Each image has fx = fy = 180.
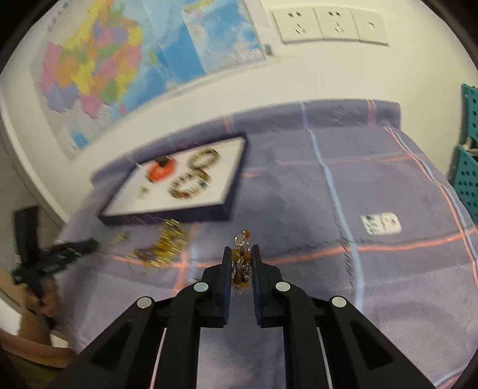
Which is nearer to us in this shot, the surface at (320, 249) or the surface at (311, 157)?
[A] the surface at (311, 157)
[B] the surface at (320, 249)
[B]
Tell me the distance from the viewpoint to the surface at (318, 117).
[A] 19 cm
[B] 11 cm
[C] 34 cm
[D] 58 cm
[C]
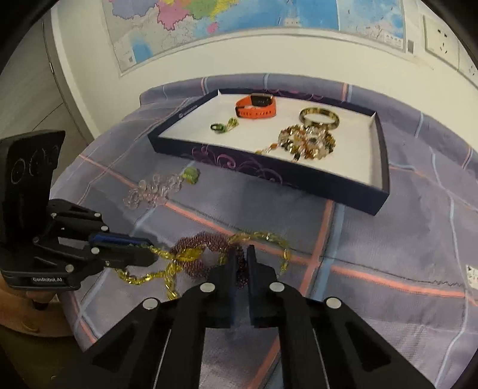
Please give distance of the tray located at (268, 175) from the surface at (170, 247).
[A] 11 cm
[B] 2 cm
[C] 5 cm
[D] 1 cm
[A]
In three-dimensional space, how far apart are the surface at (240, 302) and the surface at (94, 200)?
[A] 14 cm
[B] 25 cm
[B]
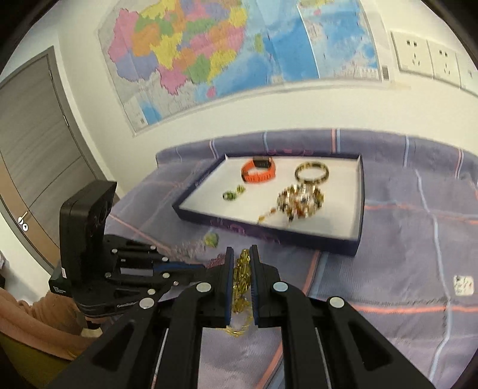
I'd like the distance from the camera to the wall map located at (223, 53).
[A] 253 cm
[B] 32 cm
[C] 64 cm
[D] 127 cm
[B]
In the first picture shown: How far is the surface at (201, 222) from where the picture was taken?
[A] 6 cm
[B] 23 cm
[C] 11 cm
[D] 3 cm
[B]
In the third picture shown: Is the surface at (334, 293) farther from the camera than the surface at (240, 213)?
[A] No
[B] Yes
[A]
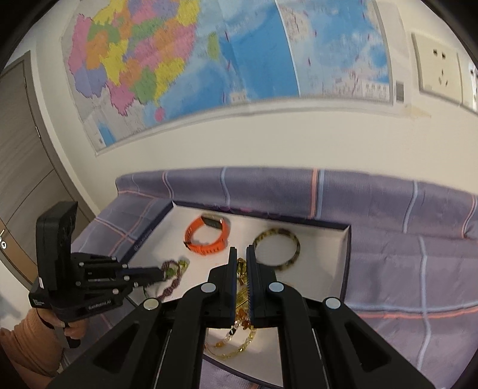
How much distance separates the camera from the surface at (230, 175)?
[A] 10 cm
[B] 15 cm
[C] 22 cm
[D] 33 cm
[D]
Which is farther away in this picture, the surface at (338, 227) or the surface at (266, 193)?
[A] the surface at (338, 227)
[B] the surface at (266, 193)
[B]
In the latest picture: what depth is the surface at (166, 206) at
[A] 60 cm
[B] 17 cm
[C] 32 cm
[C]
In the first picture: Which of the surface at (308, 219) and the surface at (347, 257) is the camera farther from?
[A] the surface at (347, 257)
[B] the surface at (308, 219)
[B]
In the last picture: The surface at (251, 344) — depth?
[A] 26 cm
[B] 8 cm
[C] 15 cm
[C]
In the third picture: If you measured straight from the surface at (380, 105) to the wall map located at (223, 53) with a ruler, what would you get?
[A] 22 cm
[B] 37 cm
[B]
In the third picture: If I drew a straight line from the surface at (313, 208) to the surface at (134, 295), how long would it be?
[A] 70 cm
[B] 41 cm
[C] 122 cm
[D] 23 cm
[D]
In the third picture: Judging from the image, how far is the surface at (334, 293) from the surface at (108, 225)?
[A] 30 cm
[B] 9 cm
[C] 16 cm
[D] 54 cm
[D]
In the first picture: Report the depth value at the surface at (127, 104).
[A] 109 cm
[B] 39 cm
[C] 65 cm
[B]
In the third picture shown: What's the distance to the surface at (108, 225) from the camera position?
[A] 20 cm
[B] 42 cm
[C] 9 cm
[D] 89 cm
[B]
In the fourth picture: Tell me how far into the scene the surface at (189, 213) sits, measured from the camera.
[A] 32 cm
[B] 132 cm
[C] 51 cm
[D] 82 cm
[A]
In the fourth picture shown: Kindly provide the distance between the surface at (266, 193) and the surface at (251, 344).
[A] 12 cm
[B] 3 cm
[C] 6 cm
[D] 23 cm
[D]
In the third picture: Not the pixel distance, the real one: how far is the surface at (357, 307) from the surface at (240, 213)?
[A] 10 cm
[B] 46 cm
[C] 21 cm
[C]
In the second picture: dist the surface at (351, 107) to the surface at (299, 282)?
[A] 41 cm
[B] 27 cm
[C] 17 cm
[B]
